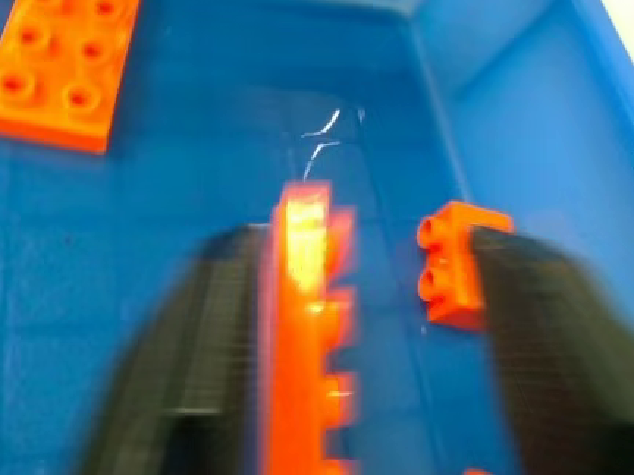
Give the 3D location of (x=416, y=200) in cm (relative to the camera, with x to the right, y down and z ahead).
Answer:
(3.2, -1.3, 19.4)

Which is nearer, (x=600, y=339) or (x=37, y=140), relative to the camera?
(x=600, y=339)

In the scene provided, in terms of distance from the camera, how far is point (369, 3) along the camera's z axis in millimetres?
227

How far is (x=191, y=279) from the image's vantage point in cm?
8.1

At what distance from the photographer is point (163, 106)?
174mm

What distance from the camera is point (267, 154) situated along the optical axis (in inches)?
7.10

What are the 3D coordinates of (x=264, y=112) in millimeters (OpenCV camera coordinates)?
(-17, -41, 187)

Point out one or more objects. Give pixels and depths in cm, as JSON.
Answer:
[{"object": "orange brick", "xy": [301, 364], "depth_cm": 11.0}]

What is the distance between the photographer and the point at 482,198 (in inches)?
7.83

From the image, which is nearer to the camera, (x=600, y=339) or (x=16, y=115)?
(x=600, y=339)

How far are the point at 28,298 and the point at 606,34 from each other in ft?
0.558

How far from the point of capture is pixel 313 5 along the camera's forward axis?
21.5cm

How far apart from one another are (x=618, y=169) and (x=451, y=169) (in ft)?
0.202

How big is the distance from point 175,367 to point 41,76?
0.394 ft

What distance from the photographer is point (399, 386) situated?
160mm

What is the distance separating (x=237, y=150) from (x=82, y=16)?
0.061 m

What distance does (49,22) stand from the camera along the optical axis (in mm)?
158
